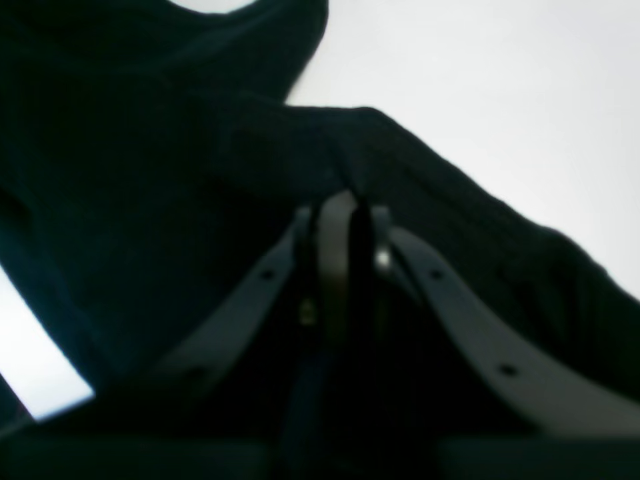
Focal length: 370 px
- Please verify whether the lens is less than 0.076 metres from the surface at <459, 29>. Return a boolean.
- False
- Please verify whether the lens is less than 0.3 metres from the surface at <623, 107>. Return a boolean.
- True
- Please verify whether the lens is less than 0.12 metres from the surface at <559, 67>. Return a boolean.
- False
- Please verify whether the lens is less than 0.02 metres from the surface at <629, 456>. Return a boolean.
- False
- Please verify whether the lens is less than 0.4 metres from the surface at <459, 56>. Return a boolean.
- True
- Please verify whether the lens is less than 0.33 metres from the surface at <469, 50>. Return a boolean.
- True
